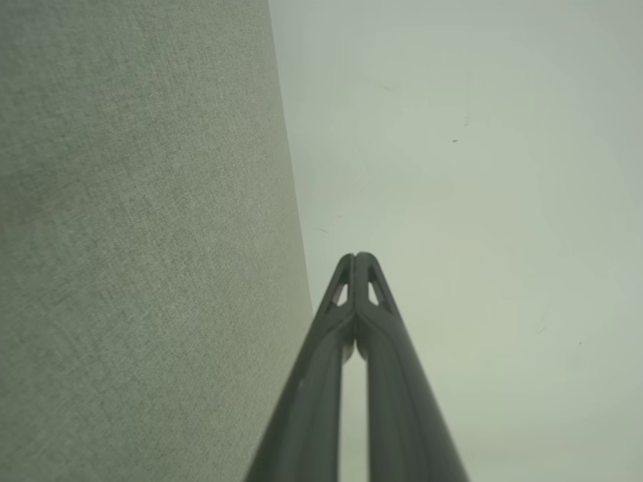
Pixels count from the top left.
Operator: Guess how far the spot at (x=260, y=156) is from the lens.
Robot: 14.6 inches
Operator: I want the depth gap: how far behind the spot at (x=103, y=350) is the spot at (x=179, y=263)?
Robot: 2.3 inches
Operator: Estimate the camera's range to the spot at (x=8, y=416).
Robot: 4.8 inches
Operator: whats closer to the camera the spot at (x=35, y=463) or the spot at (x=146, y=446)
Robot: The spot at (x=35, y=463)
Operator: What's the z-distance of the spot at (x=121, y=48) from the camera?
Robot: 6.9 inches
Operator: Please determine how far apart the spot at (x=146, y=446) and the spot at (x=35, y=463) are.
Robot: 2.4 inches
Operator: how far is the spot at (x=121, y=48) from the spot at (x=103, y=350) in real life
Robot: 5.9 inches
